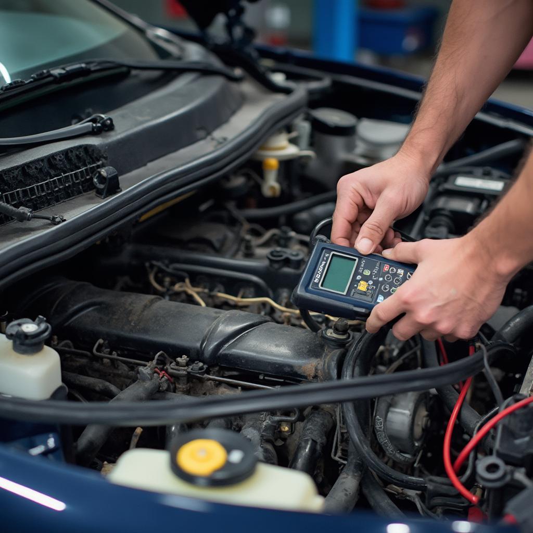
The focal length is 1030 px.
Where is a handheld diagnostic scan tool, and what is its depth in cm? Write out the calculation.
Location: (347, 281)
Endpoints: (296, 286), (412, 274)
Size in pixels = √((412 - 296)² + (286 - 274)²) = 117 px
True size ≈ 14.7 cm
Distance = focal length · true size / size in pixels = 1030 · 14.7 / 117 = 129.4 cm
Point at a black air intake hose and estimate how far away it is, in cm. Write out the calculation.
Location: (180, 331)
Endpoints: (26, 300), (335, 360)
Size in pixels = √((335 - 26)² + (360 - 300)²) = 315 px
True size ≈ 41.7 cm
Distance = focal length · true size / size in pixels = 1030 · 41.7 / 315 = 136.4 cm
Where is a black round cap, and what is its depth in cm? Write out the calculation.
Location: (213, 458)
Endpoints: (170, 456), (256, 459)
Size in pixels = √((256 - 170)² + (459 - 456)²) = 86 px
True size ≈ 8.6 cm
Distance = focal length · true size / size in pixels = 1030 · 8.6 / 86 = 103.0 cm
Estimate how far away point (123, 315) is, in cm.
138.9
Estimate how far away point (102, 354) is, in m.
1.355
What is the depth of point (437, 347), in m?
1.433
